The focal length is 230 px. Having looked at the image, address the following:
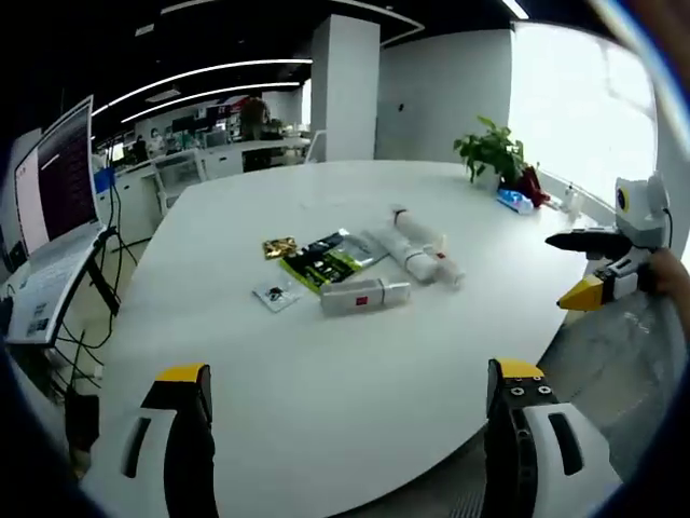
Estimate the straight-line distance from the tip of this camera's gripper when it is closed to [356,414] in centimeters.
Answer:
11.4

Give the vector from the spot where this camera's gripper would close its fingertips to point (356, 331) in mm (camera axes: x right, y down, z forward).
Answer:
(10, 39, 145)

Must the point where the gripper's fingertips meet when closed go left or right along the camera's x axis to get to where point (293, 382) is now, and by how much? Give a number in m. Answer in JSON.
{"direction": "left", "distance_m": 0.056}

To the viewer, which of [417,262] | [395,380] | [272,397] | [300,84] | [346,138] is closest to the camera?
[272,397]

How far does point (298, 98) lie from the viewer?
3950mm

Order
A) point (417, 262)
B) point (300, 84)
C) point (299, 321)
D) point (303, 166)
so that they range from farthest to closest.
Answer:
point (300, 84) → point (303, 166) → point (417, 262) → point (299, 321)

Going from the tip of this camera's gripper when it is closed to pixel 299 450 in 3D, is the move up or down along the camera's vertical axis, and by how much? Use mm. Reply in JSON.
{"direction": "down", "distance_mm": 121}

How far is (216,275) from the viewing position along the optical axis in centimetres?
34.4

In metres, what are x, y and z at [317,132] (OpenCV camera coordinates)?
(-0.270, -1.051, 1.676)

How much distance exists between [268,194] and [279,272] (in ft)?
1.38

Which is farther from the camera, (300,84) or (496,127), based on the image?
(300,84)

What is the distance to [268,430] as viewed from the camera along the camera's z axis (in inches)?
6.30

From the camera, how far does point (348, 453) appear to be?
14.7cm

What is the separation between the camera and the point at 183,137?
3.23 metres

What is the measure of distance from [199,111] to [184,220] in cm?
458.6

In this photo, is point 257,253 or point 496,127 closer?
point 257,253

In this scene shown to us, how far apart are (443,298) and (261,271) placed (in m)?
0.29

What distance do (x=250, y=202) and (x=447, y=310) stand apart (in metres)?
0.60

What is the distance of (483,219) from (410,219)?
12.13 inches

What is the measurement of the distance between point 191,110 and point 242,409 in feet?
18.20

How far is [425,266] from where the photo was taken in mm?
343

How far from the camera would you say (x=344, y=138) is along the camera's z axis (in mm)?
2684

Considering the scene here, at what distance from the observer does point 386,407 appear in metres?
0.19

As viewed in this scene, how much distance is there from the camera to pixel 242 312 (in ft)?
0.93

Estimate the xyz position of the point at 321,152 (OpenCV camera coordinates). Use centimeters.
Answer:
(-36.4, -137.0, 271.1)

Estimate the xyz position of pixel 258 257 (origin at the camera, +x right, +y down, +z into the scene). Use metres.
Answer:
(-0.167, -0.003, 0.392)

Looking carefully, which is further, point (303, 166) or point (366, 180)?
point (303, 166)
